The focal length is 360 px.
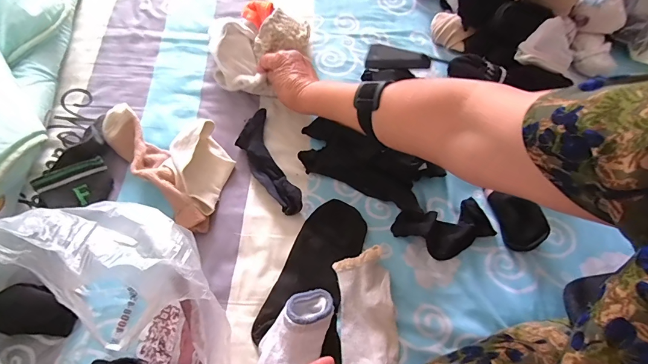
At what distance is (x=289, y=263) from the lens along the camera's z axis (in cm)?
45.3

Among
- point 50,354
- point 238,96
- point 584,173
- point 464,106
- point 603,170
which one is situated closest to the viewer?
point 603,170

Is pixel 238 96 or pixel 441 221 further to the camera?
pixel 238 96

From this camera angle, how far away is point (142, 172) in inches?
17.64

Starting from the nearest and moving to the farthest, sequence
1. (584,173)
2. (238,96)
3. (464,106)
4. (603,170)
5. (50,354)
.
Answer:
(603,170)
(584,173)
(464,106)
(50,354)
(238,96)

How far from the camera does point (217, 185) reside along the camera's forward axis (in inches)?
19.52

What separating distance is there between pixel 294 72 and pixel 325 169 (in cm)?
13.7

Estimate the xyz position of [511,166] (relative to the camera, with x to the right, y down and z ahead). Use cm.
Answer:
(14.9, -1.3, 28.6)

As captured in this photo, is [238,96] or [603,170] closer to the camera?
[603,170]

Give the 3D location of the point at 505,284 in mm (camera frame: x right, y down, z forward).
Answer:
(223, 126, 441)

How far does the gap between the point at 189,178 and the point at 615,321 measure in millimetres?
450

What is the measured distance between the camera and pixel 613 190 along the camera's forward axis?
201 millimetres

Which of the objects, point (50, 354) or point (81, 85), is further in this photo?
point (81, 85)

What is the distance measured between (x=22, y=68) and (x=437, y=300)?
2.178 feet

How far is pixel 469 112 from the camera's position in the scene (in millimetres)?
311

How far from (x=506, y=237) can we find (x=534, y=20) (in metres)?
0.310

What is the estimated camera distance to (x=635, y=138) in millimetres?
192

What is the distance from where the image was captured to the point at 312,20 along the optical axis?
625 millimetres

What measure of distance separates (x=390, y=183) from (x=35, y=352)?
1.531ft

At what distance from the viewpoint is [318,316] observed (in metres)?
0.398

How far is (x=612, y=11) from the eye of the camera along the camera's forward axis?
1.714 feet

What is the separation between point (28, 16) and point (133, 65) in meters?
0.146

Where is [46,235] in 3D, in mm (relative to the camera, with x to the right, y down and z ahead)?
(-246, 48, 319)
